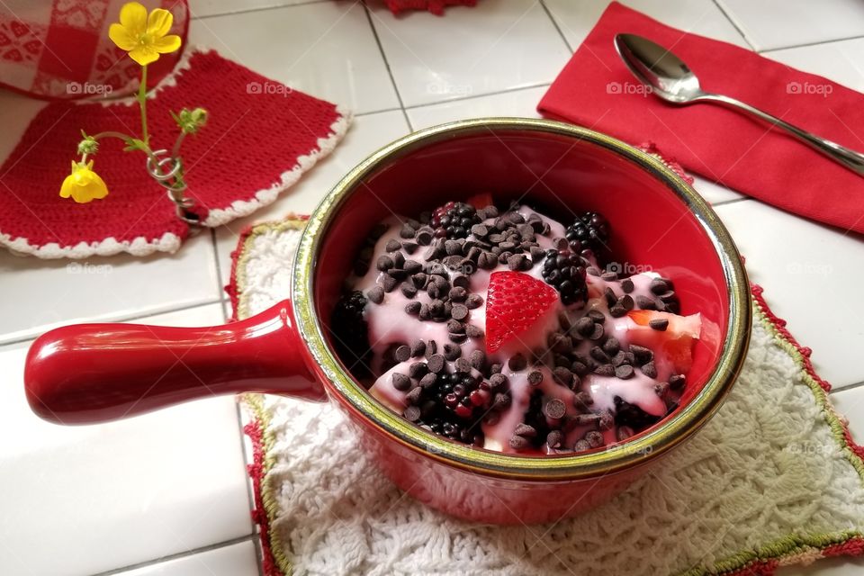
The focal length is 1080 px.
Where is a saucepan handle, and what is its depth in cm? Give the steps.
Position in the image: (162, 364)
Edge pixels: (24, 378), (305, 351)
Apparent span = √((305 − 24)² + (378 − 351)²) = 282 px
Real span ≈ 8.3 cm
Depth = focal length × real span / apparent span = 1080 × 8.3 / 282 = 31.8 cm
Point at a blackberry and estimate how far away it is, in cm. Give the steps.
Position in the image: (351, 332)
Edge pixels: (346, 293), (356, 373)
Apparent span = √((356 − 346)² + (373 − 293)²) = 81 px
Real span ≈ 2.6 cm
Depth = focal length × real span / apparent span = 1080 × 2.6 / 81 = 34.7 cm
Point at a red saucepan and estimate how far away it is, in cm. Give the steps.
Position in the image: (327, 258)
Edge pixels: (30, 388), (737, 264)
Apparent span = √((737 − 30)² + (388 − 264)²) = 718 px
Real span ≈ 21.8 cm
Depth = focal length × real span / apparent span = 1080 × 21.8 / 718 = 32.8 cm
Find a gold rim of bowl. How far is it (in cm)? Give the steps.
Position in the image: (508, 460)
Edge pixels: (296, 273), (742, 363)
Apparent span = √((742 − 296)² + (363 − 273)²) = 455 px
Real span ≈ 13.0 cm
Depth = focal length × real span / apparent span = 1080 × 13.0 / 455 = 30.9 cm
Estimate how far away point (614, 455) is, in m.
0.29
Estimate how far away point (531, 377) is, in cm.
32.9
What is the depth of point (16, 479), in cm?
38.1
